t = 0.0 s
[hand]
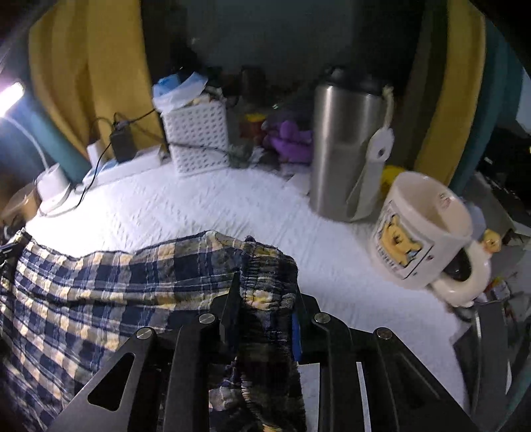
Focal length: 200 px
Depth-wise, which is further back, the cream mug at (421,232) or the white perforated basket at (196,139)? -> white perforated basket
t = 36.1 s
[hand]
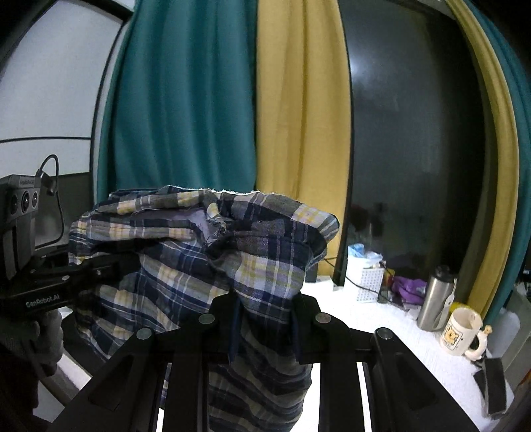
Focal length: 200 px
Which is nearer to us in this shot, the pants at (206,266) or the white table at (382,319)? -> pants
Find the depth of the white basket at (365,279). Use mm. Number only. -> 508
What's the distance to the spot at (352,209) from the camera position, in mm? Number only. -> 602
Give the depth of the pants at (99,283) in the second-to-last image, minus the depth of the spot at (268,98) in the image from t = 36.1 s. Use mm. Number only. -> -312
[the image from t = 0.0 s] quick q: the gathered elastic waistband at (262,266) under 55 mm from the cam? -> no
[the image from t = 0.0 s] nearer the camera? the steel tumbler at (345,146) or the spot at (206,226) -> steel tumbler at (345,146)
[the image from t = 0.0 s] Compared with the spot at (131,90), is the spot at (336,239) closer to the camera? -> yes
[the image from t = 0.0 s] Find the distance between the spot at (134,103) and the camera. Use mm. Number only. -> 273
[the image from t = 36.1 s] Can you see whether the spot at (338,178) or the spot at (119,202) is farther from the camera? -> spot at (338,178)
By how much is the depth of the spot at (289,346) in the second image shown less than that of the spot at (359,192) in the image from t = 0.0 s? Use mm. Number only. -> 89
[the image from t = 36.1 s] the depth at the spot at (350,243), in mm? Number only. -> 578
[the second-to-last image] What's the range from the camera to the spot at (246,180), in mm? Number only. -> 297
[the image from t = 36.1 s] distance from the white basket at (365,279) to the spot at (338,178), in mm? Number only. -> 288
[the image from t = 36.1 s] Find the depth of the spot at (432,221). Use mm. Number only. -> 550
